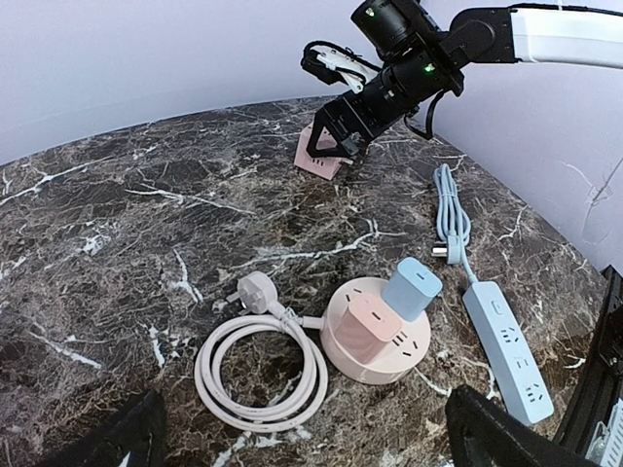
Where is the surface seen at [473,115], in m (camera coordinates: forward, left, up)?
(0.685, -0.402, 0.282)

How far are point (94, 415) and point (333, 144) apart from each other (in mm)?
398

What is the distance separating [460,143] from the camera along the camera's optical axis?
73.6 cm

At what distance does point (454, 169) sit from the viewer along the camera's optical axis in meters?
0.591

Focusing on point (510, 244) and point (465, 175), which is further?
point (465, 175)

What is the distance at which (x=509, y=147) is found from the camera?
2.092 ft

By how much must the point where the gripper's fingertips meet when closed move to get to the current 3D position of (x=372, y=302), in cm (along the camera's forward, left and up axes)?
(15.4, -5.0, 0.3)

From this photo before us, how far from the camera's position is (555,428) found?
25.0 centimetres

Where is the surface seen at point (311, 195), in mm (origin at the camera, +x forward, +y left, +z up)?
(440, -12, 52)

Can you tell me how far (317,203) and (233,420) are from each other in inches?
11.19

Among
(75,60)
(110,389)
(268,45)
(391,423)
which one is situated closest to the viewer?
(110,389)

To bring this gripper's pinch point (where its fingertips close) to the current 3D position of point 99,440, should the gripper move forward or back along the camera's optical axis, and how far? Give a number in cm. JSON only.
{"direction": "back", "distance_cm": 3.4}

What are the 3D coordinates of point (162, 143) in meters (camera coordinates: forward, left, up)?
(0.464, 0.214, 0.138)

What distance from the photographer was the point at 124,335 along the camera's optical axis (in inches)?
10.02

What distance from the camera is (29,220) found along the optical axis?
31.1 centimetres

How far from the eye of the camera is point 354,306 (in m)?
0.241

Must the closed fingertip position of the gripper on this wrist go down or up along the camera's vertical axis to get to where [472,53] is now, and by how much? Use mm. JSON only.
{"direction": "up", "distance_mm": 228}

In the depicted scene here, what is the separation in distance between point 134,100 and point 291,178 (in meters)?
0.310

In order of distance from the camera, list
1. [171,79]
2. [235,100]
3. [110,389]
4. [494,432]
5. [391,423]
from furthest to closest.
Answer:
1. [235,100]
2. [171,79]
3. [391,423]
4. [110,389]
5. [494,432]

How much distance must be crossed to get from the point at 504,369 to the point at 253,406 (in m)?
0.246

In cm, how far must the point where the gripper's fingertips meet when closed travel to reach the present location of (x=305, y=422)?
17.3

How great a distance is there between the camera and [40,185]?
352mm

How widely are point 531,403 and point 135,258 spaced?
423 mm

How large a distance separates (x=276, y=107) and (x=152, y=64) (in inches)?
9.98

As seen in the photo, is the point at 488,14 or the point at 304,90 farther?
the point at 304,90

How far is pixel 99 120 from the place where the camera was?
46.7 cm

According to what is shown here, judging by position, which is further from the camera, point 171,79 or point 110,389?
point 171,79
